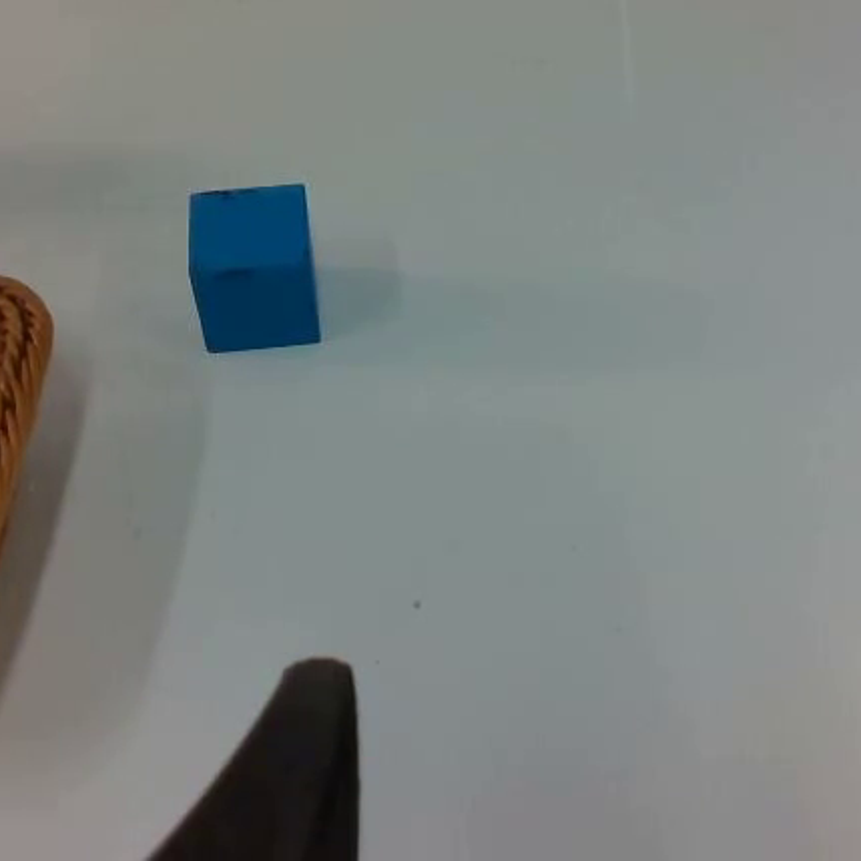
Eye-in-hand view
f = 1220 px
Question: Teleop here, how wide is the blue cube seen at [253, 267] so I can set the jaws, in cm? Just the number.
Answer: 5.1

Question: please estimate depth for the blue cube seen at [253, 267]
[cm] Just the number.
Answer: 49.4

